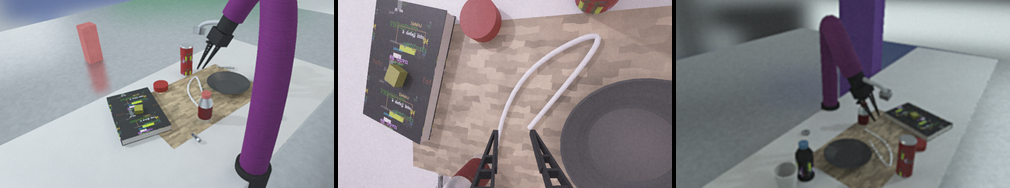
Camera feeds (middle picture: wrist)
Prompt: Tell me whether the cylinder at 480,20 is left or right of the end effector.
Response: left

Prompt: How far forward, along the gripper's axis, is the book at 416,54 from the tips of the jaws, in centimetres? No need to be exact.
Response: 17 centimetres

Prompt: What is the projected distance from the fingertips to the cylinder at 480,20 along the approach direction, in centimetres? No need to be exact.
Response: 15 centimetres

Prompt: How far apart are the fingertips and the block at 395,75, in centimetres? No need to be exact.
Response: 25 centimetres

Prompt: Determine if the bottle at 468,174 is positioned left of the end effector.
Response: yes

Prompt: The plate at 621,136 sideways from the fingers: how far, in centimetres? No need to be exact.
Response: right by 14 centimetres

